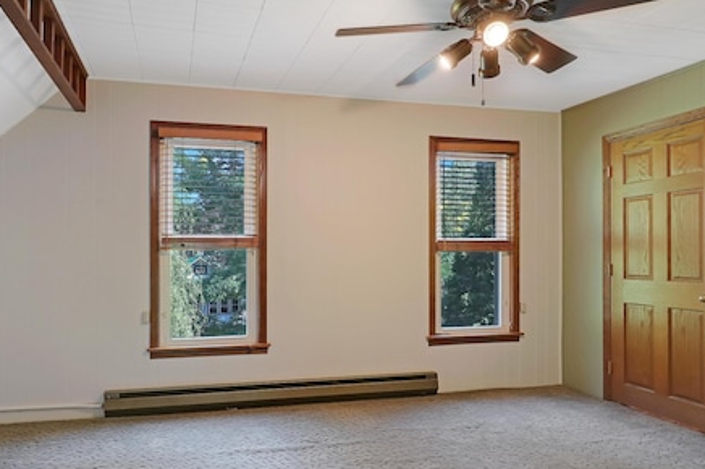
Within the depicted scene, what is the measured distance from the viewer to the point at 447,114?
423 centimetres

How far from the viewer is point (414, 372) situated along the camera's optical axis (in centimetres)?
399

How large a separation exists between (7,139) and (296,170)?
79.3 inches

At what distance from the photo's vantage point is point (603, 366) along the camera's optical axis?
4.12m

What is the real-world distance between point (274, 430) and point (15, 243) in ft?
7.02

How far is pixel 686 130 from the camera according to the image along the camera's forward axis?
11.8ft

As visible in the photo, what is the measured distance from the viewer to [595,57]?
3.35 metres

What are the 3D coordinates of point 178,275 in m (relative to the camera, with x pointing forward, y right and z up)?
(3.45, -1.30, -0.31)

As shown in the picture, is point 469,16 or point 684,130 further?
point 684,130

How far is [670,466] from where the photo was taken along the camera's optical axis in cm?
284

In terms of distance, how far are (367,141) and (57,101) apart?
7.49 ft

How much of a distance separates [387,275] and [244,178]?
1.37 meters

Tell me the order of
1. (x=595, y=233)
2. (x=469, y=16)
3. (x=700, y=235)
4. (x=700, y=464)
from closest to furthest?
(x=469, y=16) < (x=700, y=464) < (x=700, y=235) < (x=595, y=233)

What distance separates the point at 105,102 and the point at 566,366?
4304 mm

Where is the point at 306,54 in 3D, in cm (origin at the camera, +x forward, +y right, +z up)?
(303, -30, 110)

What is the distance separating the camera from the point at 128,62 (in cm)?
302

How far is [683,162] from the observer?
3609 millimetres

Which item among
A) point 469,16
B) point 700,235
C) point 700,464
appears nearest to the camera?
point 469,16

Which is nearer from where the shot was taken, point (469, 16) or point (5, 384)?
point (469, 16)

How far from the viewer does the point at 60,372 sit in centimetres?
306

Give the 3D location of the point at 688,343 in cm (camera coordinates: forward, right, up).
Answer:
(353, 220, -74)

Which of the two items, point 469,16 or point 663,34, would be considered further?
point 663,34

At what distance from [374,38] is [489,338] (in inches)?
104
